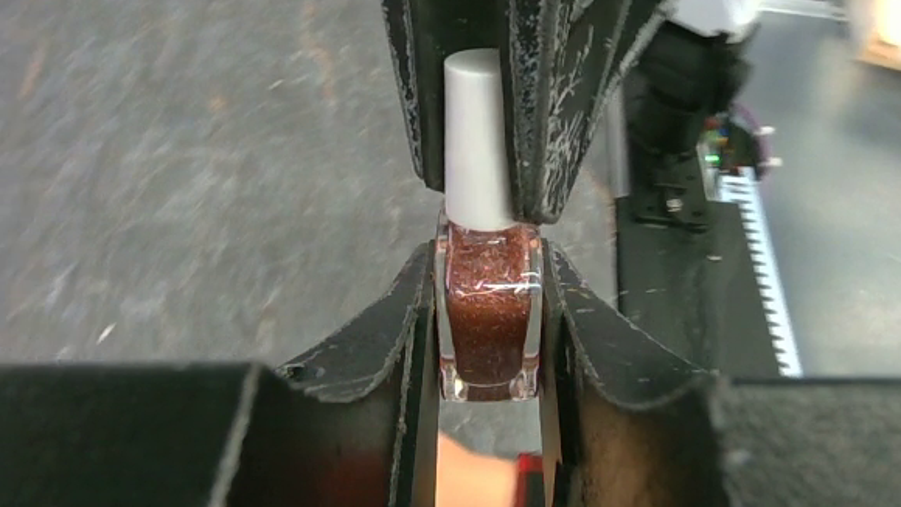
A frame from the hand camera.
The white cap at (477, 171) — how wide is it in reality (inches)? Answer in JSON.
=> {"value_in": 0.4}
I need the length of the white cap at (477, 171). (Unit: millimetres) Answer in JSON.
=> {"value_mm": 32}
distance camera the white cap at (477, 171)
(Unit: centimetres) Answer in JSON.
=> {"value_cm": 10.7}
